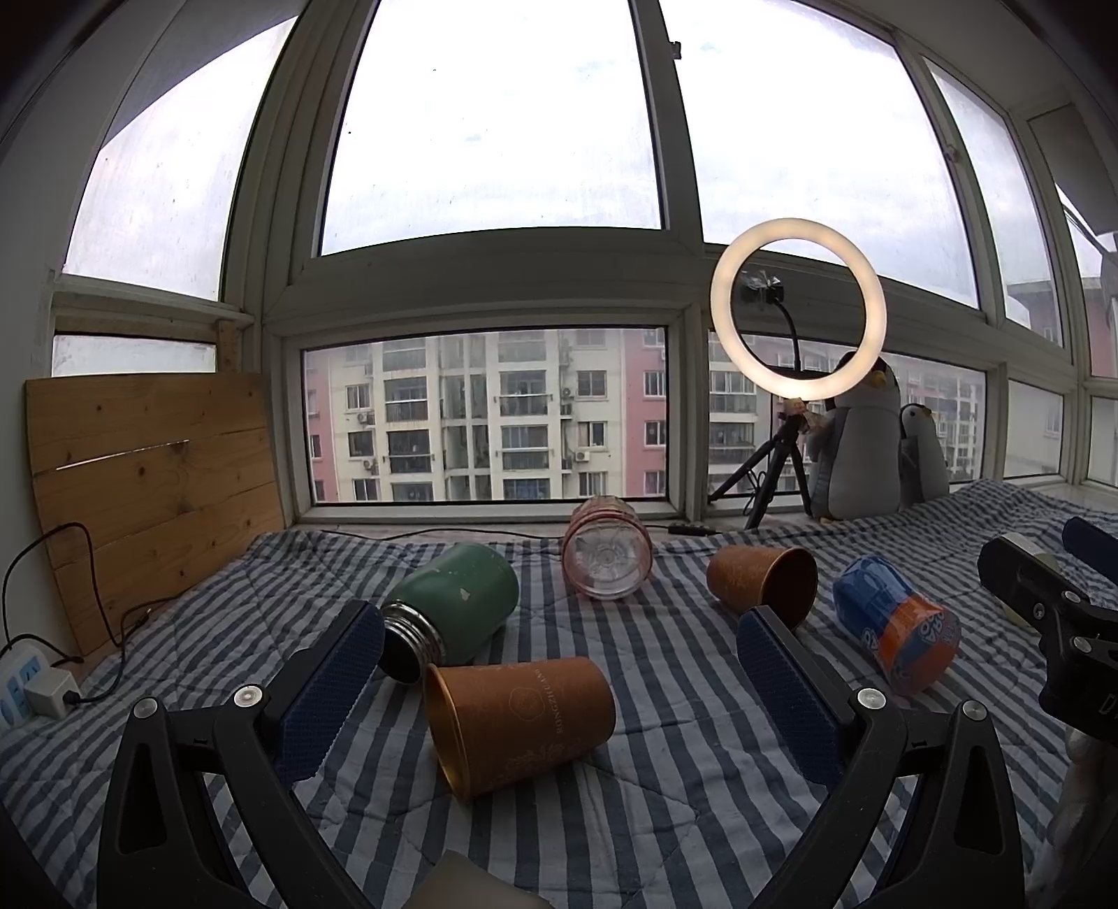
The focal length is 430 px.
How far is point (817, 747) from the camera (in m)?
0.060
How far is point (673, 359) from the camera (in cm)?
64.0
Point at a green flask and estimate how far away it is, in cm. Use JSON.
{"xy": [455, 602], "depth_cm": 27.4}
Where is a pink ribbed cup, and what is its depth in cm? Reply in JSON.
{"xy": [606, 556], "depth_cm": 38.5}
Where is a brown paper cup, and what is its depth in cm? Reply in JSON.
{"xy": [521, 721], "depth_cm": 16.8}
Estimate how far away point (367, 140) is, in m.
0.541
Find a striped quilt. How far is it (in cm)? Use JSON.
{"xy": [629, 791], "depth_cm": 17.1}
